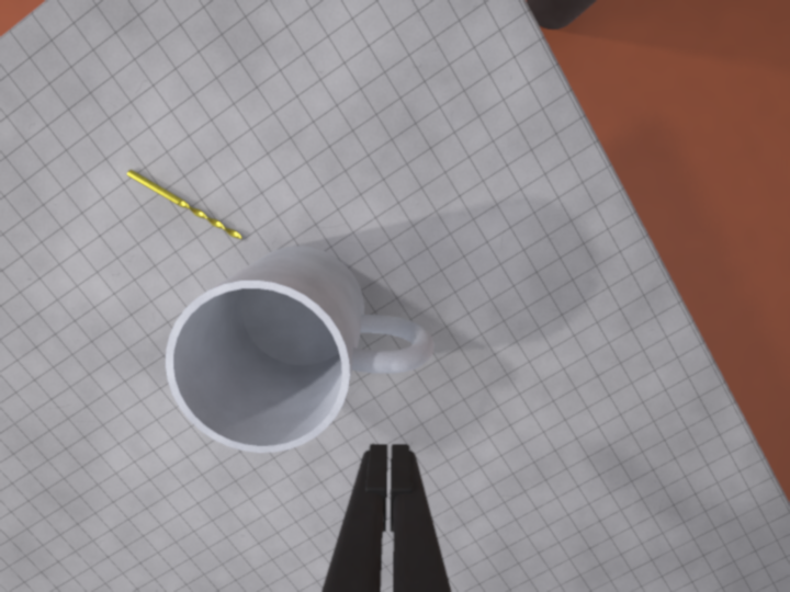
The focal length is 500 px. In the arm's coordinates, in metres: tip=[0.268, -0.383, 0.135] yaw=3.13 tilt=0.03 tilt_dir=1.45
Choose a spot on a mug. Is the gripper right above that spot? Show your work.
Mug: at (280, 350)
Where the gripper would land: (392, 328)
Gap right in the image ≈ -0.065 m
Gap up in the image ≈ -0.013 m
Image right, in the arm's axes = (cos(yaw), sin(yaw)) = (cos(3.13), sin(3.13)) = (-1.000, 0.012)
Image up, in the arm's axes = (-sin(yaw), cos(yaw)) = (-0.012, -1.000)
Move = gap right × image right + gap up × image up = -0.065 × (-1.000, 0.012) + (-0.013) × (-0.012, -1.000) = (0.065, 0.012) m
New position = tip + move = (0.268, -0.383) + (0.065, 0.012) = (0.333, -0.371) m
Length of the move = √(0.065² + 0.012²) = 0.066 m
Lined up (within 0.02 m)? 0.066 ≥ 0.02, so no
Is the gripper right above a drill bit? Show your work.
Drill bit: at (180, 202)
Where the gripper would land: (392, 328)
Gap right in the image ≈ -0.116 m
Gap up in the image ≈ 0.071 m
Image right, in the arm's axes = (cos(yaw), sin(yaw)) = (cos(3.13), sin(3.13)) = (-1.000, 0.012)
Image up, in the arm's axes = (-sin(yaw), cos(yaw)) = (-0.012, -1.000)
Move = gap right × image right + gap up × image up = -0.116 × (-1.000, 0.012) + 0.071 × (-0.012, -1.000) = (0.115, -0.072) m
New position = tip + move = (0.268, -0.383) + (0.115, -0.072) = (0.383, -0.455) m
Length of the move = √(0.115² + (-0.072)²) = 0.136 m
Lined up (within 0.02 m)? 0.136 ≥ 0.02, so no
